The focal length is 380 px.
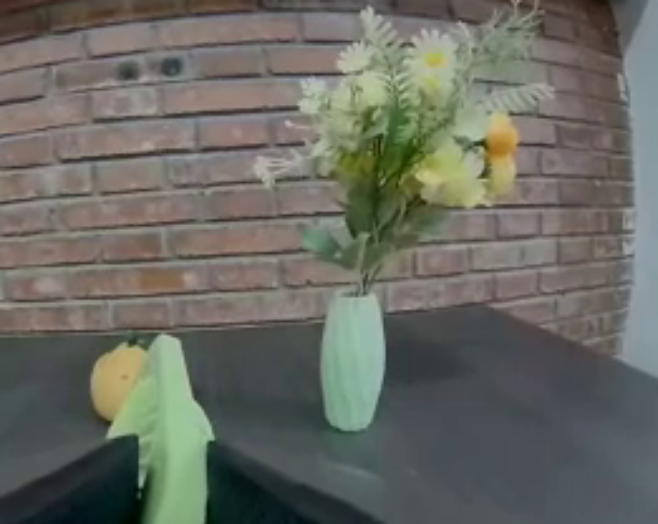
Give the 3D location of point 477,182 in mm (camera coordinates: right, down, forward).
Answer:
(107, -55, 283)

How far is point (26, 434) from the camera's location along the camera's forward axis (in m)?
0.270

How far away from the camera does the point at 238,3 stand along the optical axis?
1.858 feet

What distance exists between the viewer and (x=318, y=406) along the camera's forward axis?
0.405 meters

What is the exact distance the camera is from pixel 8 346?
18.13 inches

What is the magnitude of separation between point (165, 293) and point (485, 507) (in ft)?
1.711

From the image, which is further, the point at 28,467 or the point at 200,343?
the point at 200,343

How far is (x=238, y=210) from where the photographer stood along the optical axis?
0.612 m

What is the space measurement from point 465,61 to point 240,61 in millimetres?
461

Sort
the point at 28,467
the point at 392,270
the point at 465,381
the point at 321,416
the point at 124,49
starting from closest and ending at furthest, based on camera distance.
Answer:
the point at 28,467
the point at 321,416
the point at 465,381
the point at 124,49
the point at 392,270

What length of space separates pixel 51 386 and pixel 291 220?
17.64 inches

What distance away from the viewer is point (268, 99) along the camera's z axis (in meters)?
0.605

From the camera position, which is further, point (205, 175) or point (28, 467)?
point (205, 175)

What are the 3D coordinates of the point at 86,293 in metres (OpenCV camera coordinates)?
(-0.397, 0.056, 0.545)

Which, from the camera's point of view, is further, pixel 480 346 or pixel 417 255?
pixel 417 255

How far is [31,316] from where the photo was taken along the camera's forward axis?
51.5 cm

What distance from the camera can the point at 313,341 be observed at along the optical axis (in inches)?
23.27

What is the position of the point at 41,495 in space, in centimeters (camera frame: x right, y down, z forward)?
(-5.4, 5.0, 5.6)

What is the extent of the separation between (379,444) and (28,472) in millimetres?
312

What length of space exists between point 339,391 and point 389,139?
21.7 centimetres

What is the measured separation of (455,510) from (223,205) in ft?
1.669

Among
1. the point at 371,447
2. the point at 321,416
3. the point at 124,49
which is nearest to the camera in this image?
the point at 371,447

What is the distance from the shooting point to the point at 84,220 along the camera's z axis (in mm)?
528
